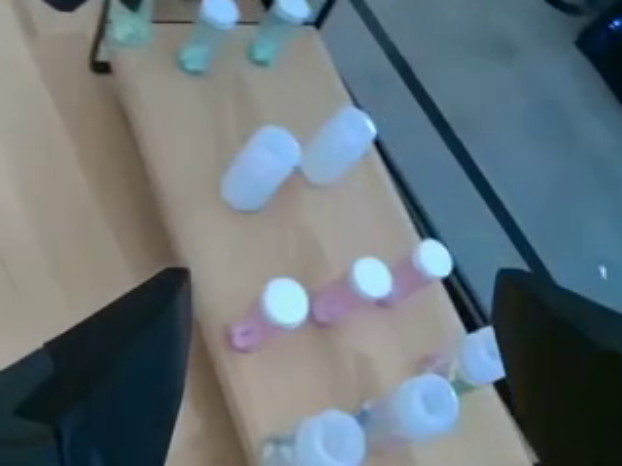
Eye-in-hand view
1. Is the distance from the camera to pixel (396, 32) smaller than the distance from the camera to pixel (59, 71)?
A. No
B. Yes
A
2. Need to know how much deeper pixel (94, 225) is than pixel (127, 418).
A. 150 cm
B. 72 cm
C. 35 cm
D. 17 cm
C
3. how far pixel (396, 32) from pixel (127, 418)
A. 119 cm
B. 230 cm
B
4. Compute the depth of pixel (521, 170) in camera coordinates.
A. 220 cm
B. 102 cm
A
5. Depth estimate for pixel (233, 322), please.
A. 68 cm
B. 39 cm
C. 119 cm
B
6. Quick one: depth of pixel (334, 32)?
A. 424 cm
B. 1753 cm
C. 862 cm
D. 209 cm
D
